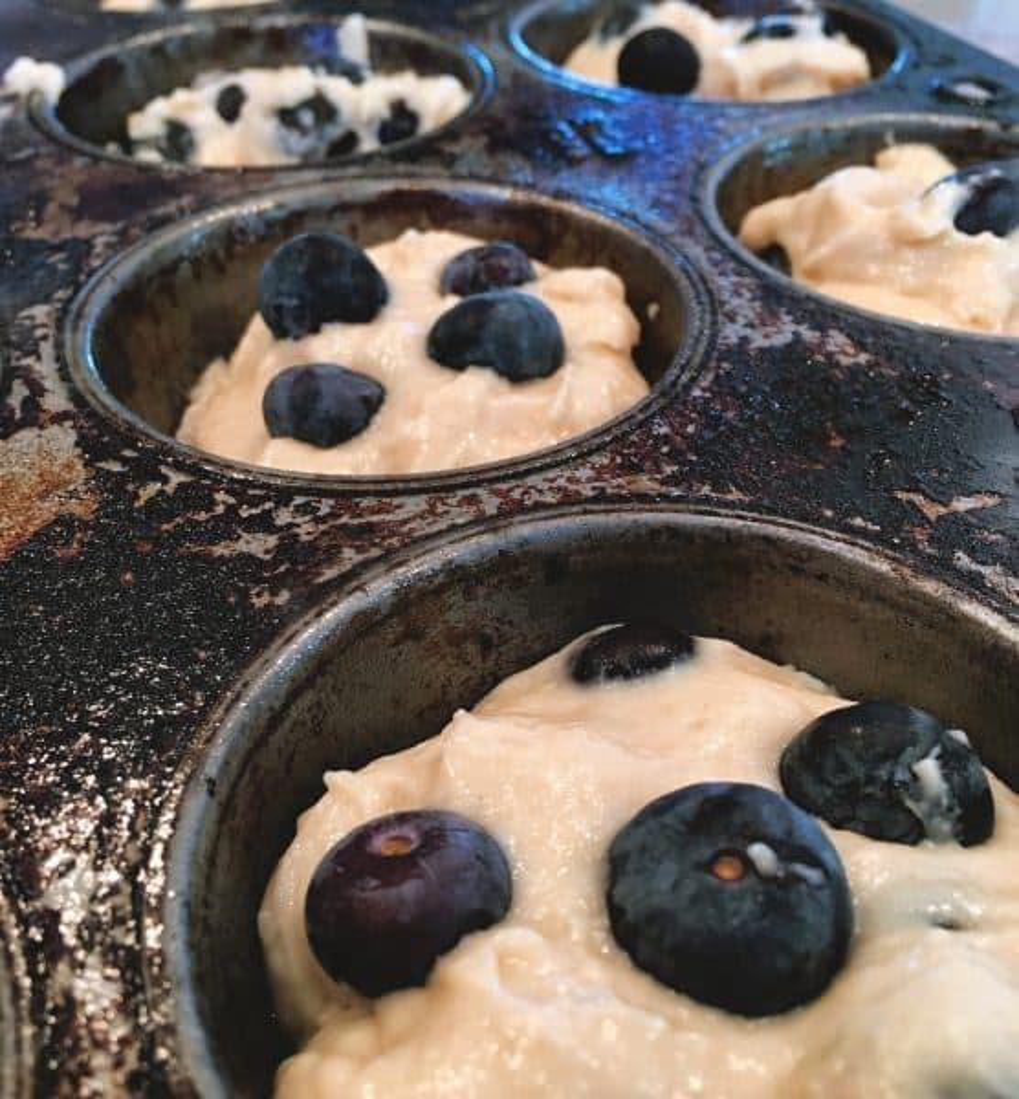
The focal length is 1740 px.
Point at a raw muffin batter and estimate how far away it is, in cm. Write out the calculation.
Location: (420, 383)
Endpoints: (186, 413), (636, 339)
Apparent size = √((636 − 186)² + (413 − 339)²) = 456 px
Real size ≈ 4.9 cm
Distance from the camera = focal length × real size / apparent size = 1740 × 4.9 / 456 = 18.7 cm
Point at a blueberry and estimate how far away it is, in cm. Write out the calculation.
Location: (730, 898)
Endpoints: (620, 832), (840, 966)
Apparent size = √((840 − 620)² + (966 − 832)²) = 258 px
Real size ≈ 1.9 cm
Distance from the camera = focal length × real size / apparent size = 1740 × 1.9 / 258 = 12.8 cm
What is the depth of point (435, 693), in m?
0.157
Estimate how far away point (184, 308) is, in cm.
20.3
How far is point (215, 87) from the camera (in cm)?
25.8
